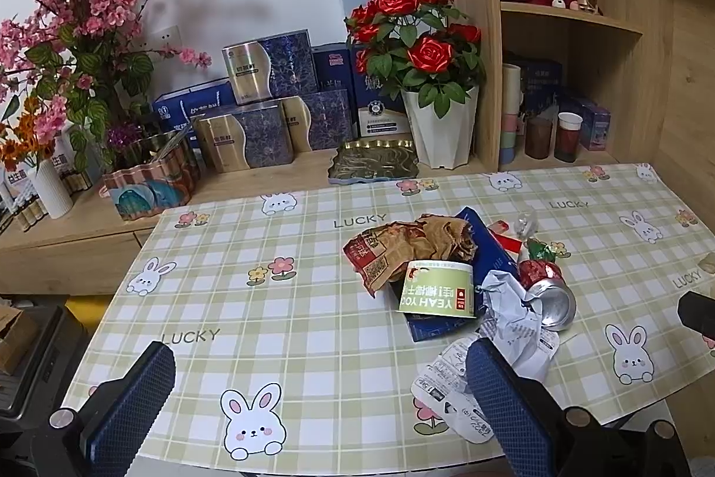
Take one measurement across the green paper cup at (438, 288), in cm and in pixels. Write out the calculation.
Actual size: about 5.4 cm
Edges: (436, 315), (441, 260)
Apparent size = sqrt((441 - 436)^2 + (315 - 260)^2) = 55 px
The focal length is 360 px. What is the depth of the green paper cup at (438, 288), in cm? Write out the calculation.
Depth = focal length * actual size / apparent size = 360 * 5.4 / 55 = 35.3 cm
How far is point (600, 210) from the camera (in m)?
0.536
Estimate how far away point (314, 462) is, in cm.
31.7
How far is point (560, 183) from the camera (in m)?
0.626
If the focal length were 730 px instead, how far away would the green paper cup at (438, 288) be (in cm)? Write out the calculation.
Depth = focal length * actual size / apparent size = 730 * 5.4 / 55 = 71.7 cm
